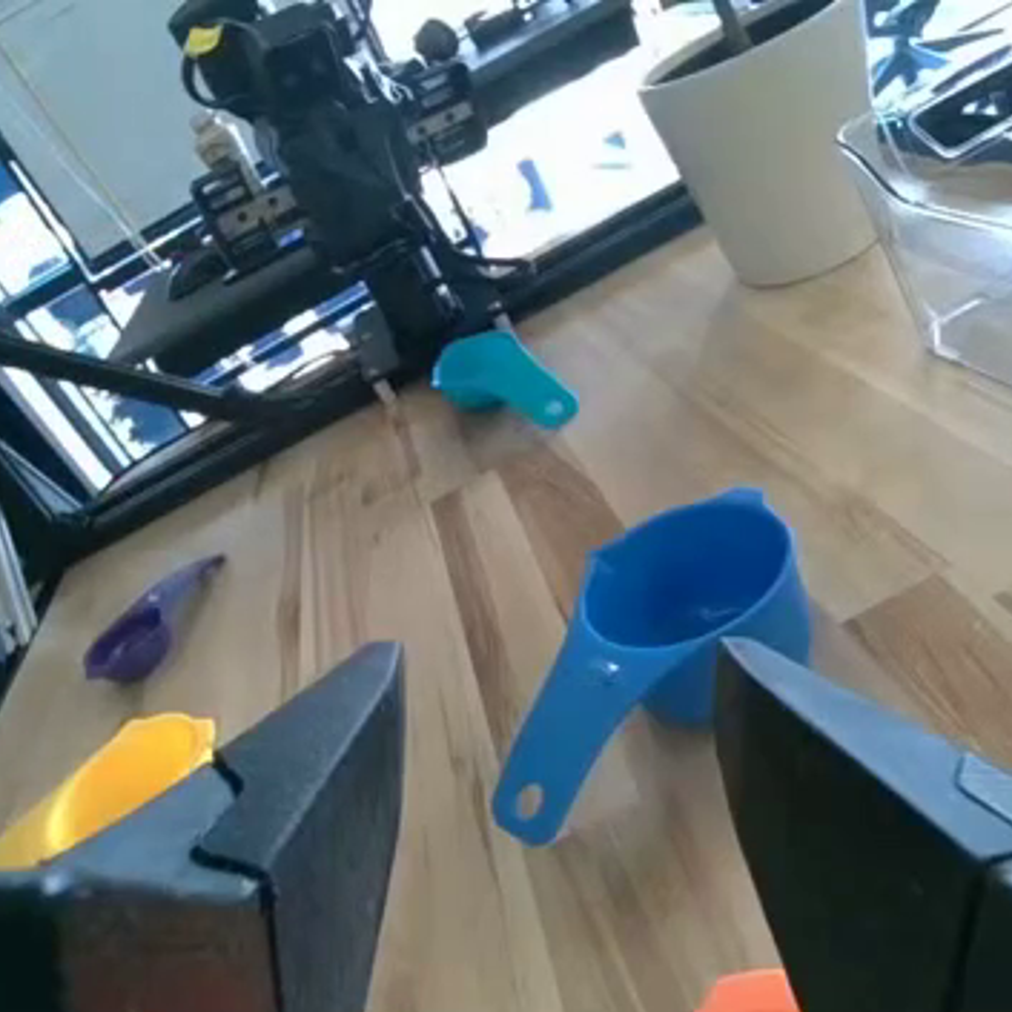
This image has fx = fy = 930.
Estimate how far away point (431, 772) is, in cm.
36.4
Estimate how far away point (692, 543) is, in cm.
34.4
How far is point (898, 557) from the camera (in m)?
0.340
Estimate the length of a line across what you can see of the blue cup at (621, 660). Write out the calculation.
Physical size ≈ 11.0 cm
Edges: (517, 734), (792, 542)
Size in pixels = √((792 - 517)² + (734 - 542)²) = 335 px
